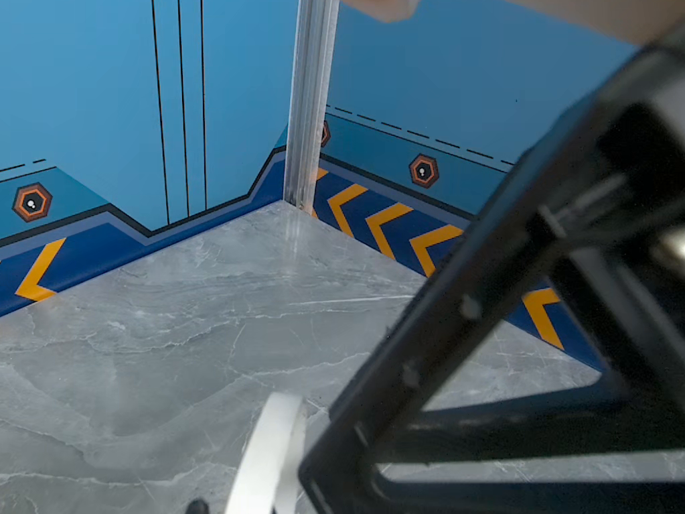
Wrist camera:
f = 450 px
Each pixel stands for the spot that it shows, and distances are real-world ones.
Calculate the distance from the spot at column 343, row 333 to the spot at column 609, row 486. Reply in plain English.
Roughly 18.6 in in a straight line.
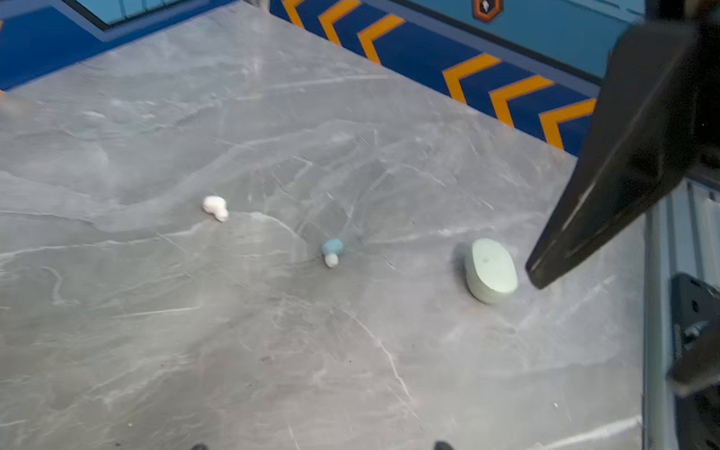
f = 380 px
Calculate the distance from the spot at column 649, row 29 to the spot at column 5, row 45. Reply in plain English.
Roughly 23.3 in in a straight line.
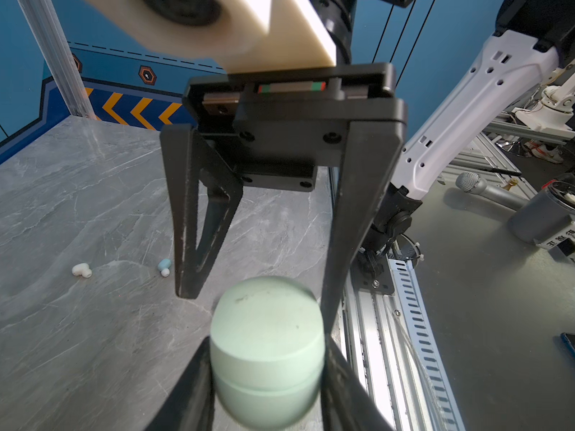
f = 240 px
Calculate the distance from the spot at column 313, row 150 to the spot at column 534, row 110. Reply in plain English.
Roughly 51.1 in in a straight line.
